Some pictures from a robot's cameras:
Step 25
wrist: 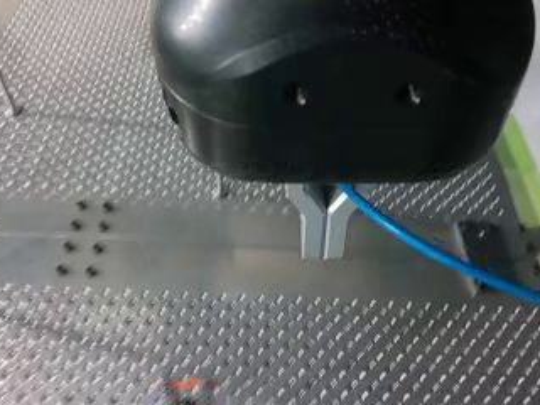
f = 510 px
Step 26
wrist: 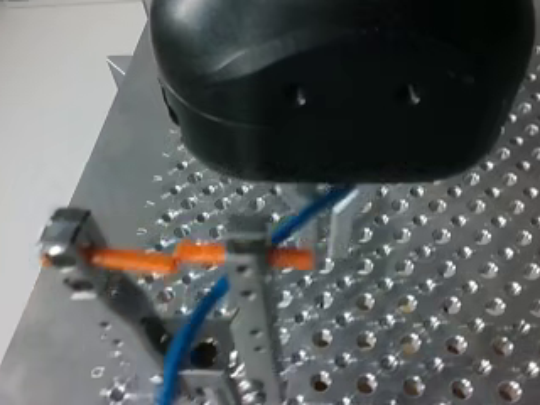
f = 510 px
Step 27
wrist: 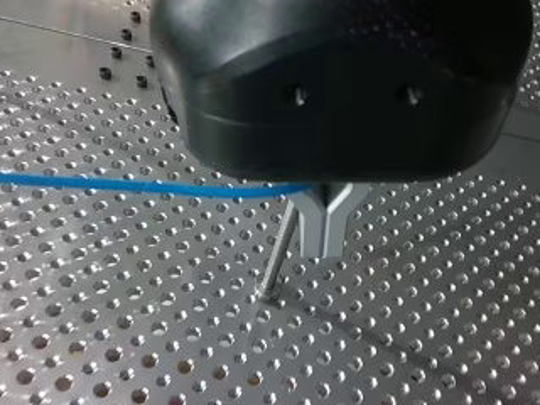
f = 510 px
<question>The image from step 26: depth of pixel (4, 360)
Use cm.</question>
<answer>25.1 centimeters</answer>
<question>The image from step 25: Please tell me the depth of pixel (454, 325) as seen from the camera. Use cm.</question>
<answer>53.5 centimeters</answer>
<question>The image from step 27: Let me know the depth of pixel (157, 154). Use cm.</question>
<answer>39.5 centimeters</answer>
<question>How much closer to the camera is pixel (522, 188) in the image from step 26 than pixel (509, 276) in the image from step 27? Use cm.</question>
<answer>9.0 centimeters</answer>
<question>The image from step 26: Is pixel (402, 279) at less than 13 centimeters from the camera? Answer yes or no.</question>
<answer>no</answer>
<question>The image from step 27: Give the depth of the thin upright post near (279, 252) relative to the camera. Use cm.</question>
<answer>29.8 centimeters</answer>
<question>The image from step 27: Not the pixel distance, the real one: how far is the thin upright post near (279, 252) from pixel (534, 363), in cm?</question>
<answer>18.8 centimeters</answer>
